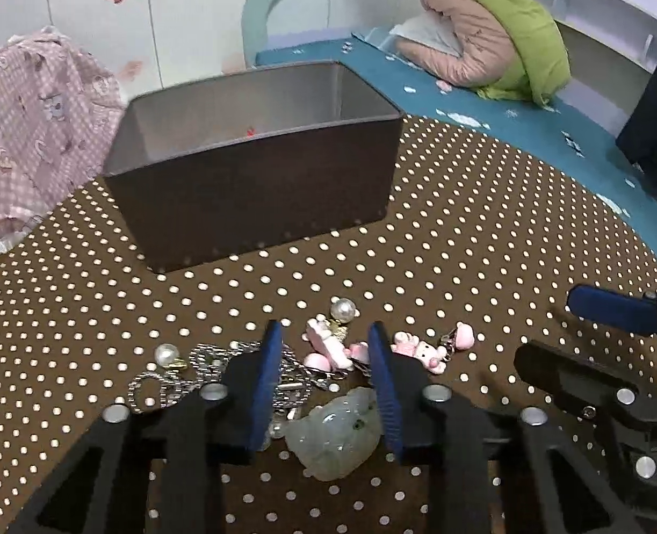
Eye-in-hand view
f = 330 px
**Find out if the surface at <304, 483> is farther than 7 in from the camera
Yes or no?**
No.

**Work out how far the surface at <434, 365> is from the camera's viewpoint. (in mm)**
134 mm.

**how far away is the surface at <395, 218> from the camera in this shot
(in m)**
0.194 m.

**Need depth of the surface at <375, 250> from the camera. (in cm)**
17.9 cm.

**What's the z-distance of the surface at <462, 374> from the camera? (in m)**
0.136 m.

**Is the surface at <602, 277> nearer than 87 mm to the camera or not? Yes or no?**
No.

